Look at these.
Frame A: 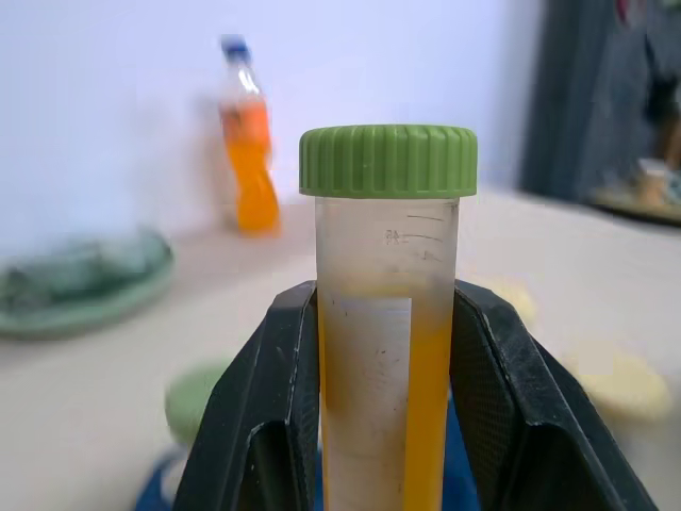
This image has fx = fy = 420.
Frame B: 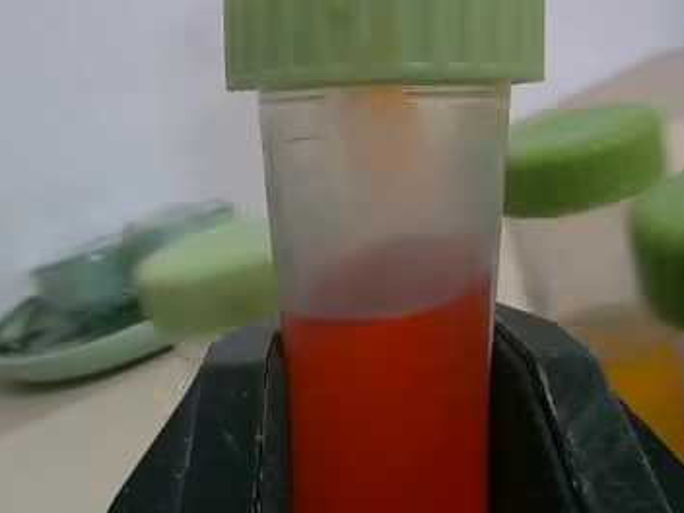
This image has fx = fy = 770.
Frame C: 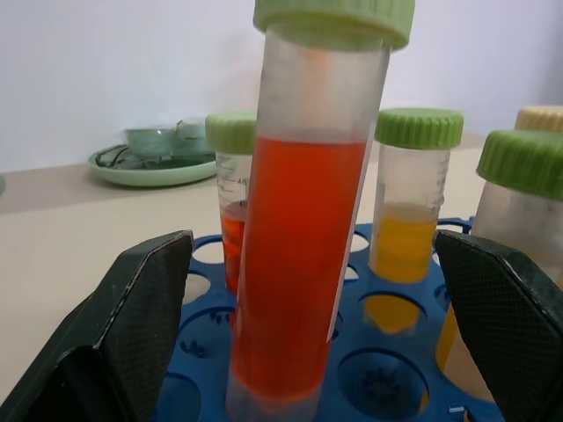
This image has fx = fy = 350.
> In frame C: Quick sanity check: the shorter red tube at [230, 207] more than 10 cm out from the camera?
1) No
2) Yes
2)
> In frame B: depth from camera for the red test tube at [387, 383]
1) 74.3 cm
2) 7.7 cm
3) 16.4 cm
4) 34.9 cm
2)
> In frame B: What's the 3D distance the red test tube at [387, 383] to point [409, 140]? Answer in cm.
2.4 cm
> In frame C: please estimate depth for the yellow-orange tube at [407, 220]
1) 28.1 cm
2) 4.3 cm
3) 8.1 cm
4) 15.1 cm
4)
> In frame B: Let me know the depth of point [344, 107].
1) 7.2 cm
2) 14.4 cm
1)
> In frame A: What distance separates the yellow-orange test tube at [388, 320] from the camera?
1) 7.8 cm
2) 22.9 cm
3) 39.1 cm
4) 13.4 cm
1)
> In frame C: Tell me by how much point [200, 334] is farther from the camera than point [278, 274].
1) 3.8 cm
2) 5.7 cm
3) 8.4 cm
2)
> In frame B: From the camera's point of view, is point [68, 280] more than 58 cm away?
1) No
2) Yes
1)
